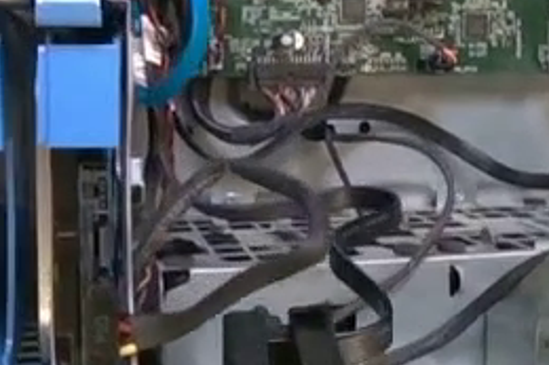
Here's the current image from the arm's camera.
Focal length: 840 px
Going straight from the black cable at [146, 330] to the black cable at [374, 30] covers twenty centimetres.
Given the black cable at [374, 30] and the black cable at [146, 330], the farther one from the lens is the black cable at [374, 30].
